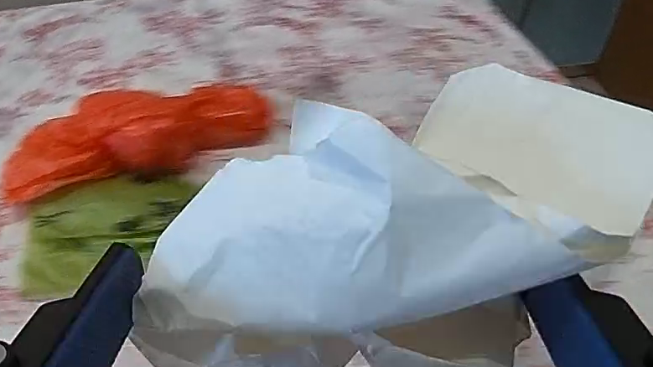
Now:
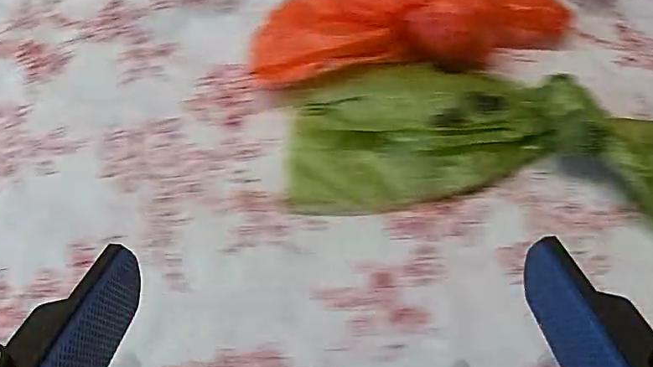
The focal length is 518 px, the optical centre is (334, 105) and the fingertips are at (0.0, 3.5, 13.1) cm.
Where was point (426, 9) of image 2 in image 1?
[119, 134]
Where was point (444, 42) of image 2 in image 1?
[136, 159]
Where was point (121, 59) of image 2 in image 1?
out of view
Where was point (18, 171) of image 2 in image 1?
out of view
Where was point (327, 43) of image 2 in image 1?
[48, 168]
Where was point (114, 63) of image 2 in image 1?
out of view
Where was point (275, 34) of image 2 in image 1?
[15, 163]
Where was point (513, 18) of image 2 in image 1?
[210, 126]
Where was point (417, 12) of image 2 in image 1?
[113, 136]
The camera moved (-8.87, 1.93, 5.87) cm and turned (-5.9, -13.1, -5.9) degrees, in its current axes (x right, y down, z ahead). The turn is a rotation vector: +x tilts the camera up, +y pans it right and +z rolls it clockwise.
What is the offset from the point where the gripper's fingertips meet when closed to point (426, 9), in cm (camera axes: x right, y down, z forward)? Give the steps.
In image 1: (119, 134)
Lens distortion: too large to triangulate
Depth: about 21.1 cm
Right of the camera = (x - centre x) * depth / focal length = (426 - 334) * 21.1 / 518 = 3.7 cm
Down from the camera = (y - centre y) * depth / focal length = (9 - 105) * 21.1 / 518 = -3.9 cm
From the fingertips = (right, down, depth) - fingertips = (3.7, -3.9, 21.1) - (0.0, 3.5, 13.1) = (3.7, -7.4, 8.0) cm
Would the fingertips close on that exact spot? no
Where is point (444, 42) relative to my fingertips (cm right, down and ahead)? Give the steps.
In image 1: (136, 159)
Lens distortion: too large to triangulate
Depth: about 21.2 cm
Right of the camera = (x - centre x) * depth / focal length = (444 - 334) * 21.2 / 518 = 4.5 cm
Down from the camera = (y - centre y) * depth / focal length = (42 - 105) * 21.2 / 518 = -2.6 cm
From the fingertips = (right, down, depth) - fingertips = (4.5, -2.6, 21.2) - (0.0, 3.5, 13.1) = (4.5, -6.1, 8.1) cm
Would the fingertips close on that exact spot? no
